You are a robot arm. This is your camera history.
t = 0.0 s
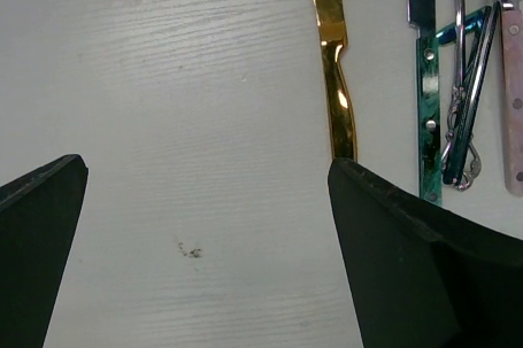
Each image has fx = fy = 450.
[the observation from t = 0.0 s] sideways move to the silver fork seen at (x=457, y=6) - Right 15.8cm.
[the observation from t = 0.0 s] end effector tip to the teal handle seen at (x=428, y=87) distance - 20.0cm.
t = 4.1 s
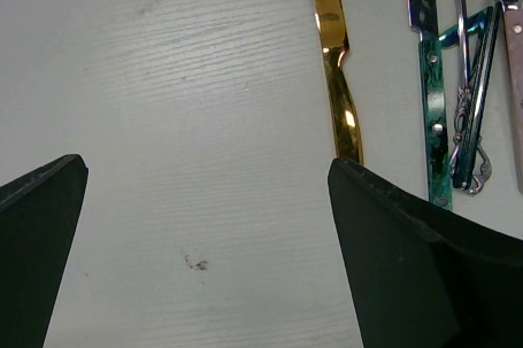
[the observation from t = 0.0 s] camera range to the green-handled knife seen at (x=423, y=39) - 29.1cm.
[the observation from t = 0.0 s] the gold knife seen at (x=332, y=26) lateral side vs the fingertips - Right.
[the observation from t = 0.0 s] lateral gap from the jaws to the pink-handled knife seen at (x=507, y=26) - Right 17.9cm.
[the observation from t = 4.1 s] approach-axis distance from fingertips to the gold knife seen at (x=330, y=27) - 15.7cm.
